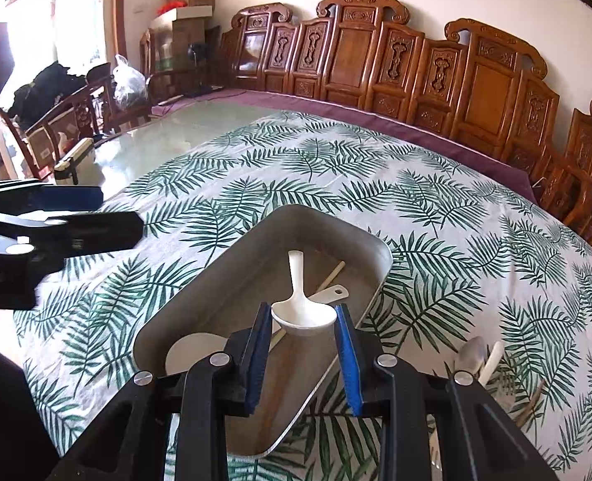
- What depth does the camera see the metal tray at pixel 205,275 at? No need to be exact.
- approximately 0.20 m
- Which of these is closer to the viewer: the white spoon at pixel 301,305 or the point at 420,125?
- the white spoon at pixel 301,305
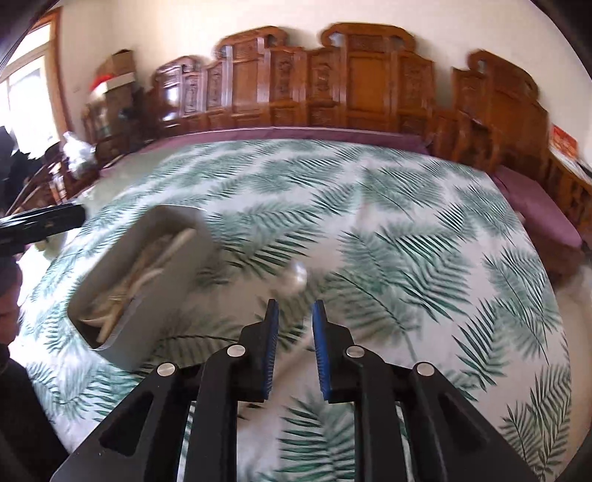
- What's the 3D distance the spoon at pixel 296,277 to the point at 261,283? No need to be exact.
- approximately 0.04 m
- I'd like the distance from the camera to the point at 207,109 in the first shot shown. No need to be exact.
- approximately 0.73 m
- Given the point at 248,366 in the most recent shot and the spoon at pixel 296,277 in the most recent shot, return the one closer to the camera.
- the point at 248,366 in the most recent shot
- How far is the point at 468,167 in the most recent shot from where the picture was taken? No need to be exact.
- approximately 0.47 m
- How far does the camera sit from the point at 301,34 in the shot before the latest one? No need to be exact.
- approximately 1.13 m
